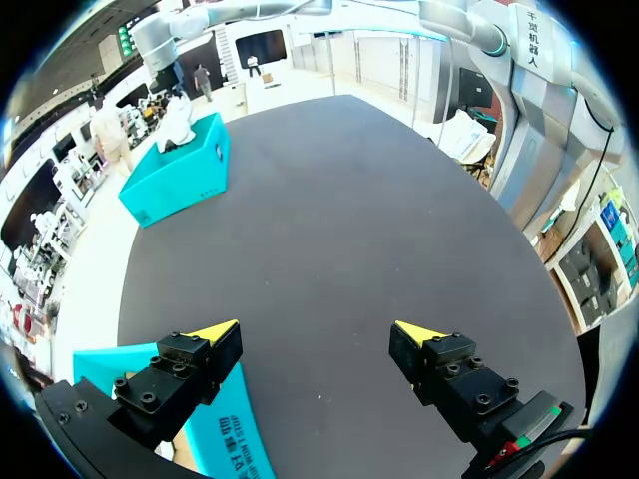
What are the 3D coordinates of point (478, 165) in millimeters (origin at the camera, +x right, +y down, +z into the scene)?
(1083, -534, 1041)

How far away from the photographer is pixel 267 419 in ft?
0.680

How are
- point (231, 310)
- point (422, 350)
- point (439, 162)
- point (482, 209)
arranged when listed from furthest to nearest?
point (439, 162) → point (482, 209) → point (231, 310) → point (422, 350)

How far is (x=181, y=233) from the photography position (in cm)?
43.3

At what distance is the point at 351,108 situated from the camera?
0.780 metres

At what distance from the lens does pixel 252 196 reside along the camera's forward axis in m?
0.471

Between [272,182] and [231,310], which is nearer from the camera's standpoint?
[231,310]

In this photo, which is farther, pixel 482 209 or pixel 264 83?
pixel 264 83

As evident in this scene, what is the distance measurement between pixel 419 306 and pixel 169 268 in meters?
0.485

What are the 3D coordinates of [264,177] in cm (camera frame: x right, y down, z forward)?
(-13.8, -17.3, 51.2)

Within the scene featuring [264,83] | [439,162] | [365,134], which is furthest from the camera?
[264,83]

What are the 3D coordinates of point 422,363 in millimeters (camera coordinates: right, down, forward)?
(41, 47, 66)

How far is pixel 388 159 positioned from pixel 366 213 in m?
0.220

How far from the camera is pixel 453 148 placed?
119.8 cm

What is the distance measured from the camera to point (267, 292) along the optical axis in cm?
32.5

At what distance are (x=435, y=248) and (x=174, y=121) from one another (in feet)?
2.235

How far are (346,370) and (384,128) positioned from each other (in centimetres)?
71.9

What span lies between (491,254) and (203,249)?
0.585 m

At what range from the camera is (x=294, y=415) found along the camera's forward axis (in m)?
0.211

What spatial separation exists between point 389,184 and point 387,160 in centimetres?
10.5

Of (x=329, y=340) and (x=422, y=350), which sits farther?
(x=329, y=340)

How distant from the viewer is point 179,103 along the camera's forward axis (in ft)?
1.325

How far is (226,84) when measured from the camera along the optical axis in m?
5.043
